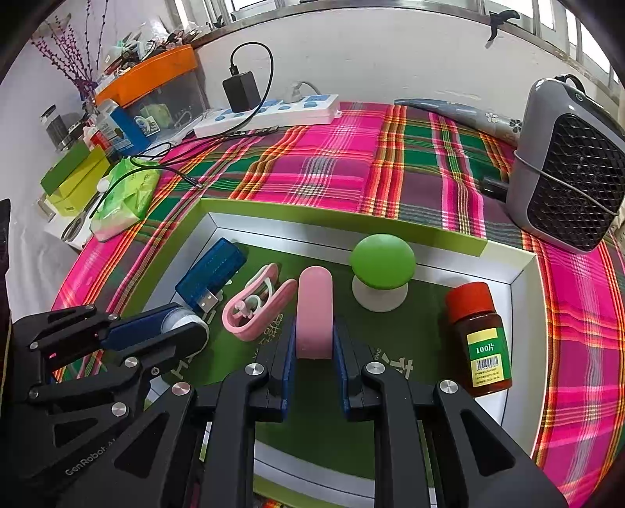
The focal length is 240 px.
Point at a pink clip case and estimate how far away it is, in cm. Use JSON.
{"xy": [314, 312], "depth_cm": 11.4}
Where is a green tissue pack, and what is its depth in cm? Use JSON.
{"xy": [125, 195], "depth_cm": 22.4}
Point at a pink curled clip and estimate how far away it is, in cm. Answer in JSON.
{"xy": [260, 311], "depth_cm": 12.5}
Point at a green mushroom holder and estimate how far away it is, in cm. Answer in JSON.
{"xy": [382, 266], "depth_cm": 11.4}
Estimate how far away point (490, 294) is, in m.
0.097
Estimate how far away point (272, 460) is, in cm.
9.2
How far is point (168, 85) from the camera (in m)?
0.362
